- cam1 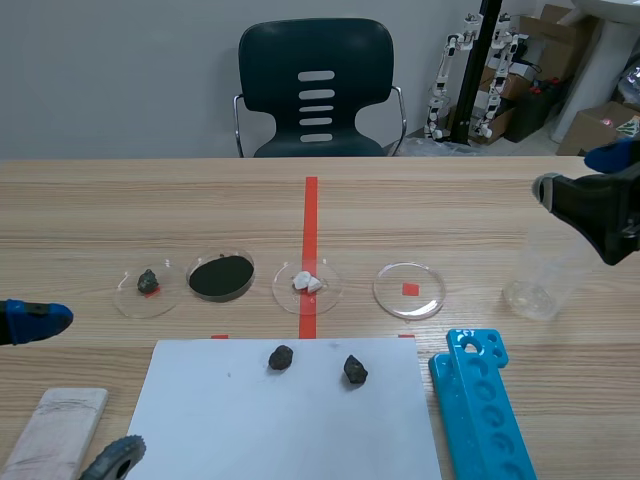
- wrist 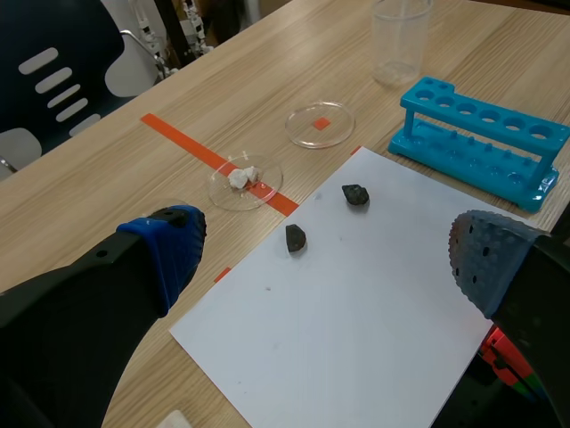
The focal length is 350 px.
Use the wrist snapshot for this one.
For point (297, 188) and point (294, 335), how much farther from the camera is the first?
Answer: 4 in.
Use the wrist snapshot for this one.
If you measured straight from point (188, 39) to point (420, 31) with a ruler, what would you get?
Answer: 69 in.
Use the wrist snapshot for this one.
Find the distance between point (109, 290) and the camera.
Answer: 3 in.
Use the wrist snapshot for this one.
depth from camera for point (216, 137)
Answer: 19 in.
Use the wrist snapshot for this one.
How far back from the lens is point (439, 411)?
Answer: 10 in.
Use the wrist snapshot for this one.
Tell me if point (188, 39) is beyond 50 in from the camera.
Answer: Yes.
